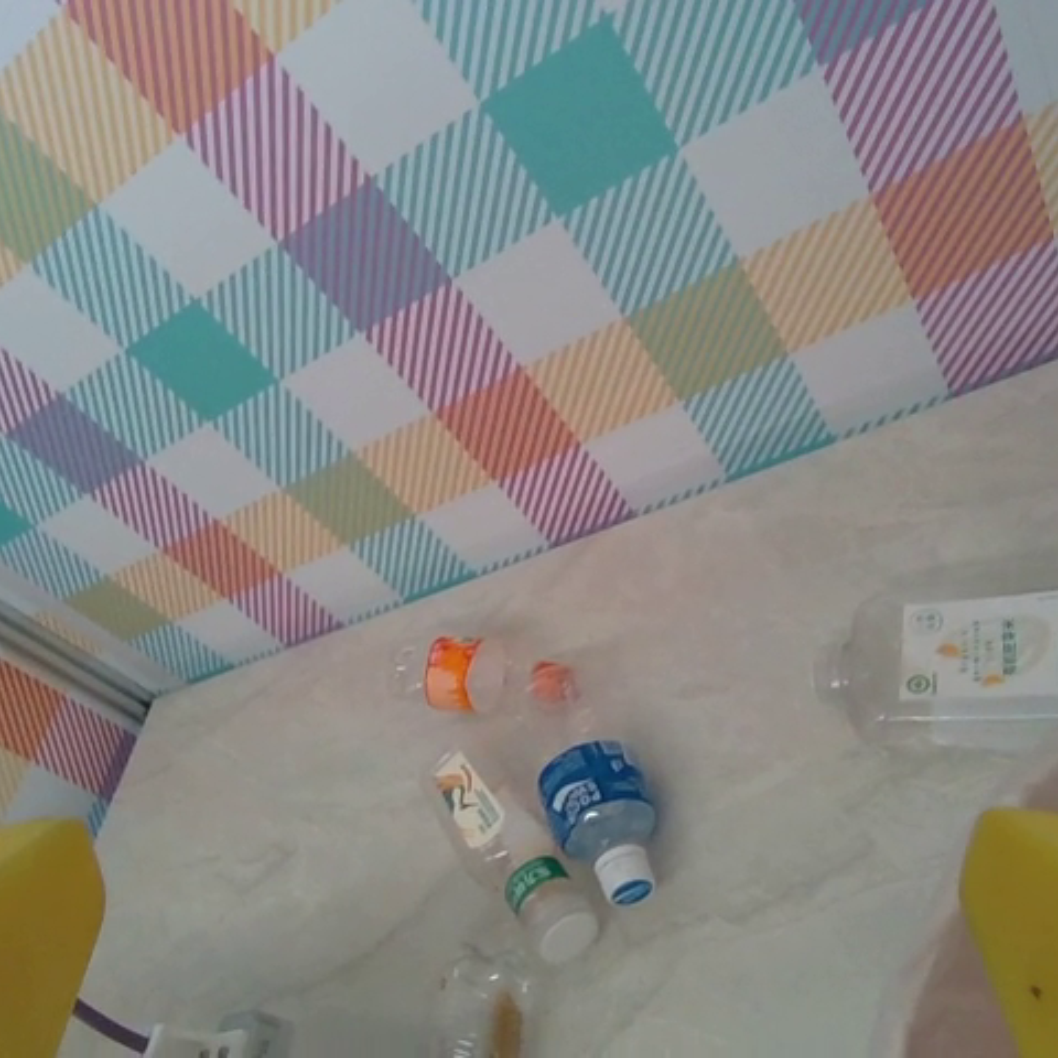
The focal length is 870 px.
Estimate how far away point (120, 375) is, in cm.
70.0
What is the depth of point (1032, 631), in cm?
43.1
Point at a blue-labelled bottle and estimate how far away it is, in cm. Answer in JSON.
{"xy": [596, 799], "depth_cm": 51.1}
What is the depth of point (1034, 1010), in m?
0.082
